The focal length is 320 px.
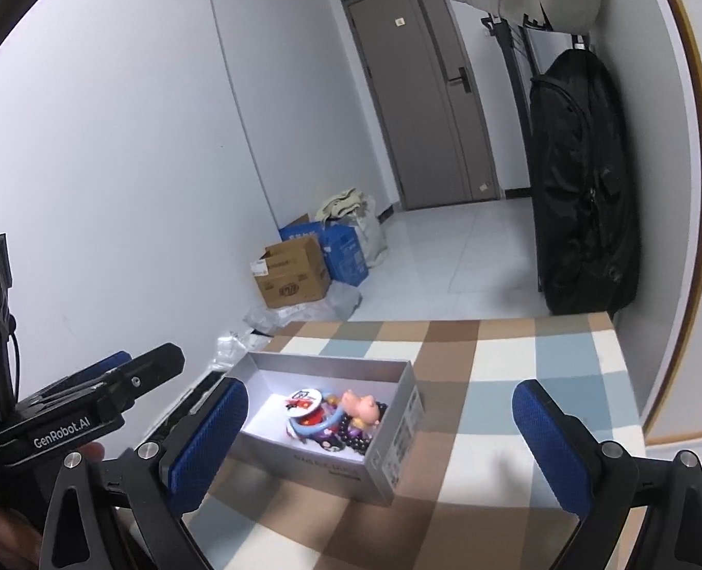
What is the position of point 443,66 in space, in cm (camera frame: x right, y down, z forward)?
(64.7, -165.4, 190.5)

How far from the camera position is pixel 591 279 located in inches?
14.23

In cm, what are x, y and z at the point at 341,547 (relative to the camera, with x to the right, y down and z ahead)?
(-1.1, 17.6, 16.1)

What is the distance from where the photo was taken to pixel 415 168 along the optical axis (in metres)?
2.443

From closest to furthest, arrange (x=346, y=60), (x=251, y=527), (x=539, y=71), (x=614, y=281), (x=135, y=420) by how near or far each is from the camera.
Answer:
(x=251, y=527)
(x=614, y=281)
(x=135, y=420)
(x=539, y=71)
(x=346, y=60)

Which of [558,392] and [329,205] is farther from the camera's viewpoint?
[329,205]

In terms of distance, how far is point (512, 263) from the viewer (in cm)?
129.3

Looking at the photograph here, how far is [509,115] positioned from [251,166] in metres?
1.827

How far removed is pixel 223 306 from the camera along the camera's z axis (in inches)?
47.10

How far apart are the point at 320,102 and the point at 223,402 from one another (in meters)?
2.099

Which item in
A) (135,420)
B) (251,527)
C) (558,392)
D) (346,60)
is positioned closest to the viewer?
(251,527)

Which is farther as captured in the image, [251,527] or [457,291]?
[457,291]

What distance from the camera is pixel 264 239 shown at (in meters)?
1.408

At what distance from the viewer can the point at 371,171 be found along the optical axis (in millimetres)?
2387

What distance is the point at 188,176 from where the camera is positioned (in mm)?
1051

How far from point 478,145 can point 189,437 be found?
99.29 inches

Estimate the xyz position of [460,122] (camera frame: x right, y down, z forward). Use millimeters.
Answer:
(799, -1241, 2083)

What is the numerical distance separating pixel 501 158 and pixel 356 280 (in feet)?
5.049

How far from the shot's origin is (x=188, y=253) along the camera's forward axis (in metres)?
1.065

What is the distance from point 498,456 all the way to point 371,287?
52.16 inches

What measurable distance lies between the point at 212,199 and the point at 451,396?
1185 millimetres

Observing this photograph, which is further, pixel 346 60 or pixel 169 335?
pixel 346 60

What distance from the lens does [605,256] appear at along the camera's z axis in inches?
13.47
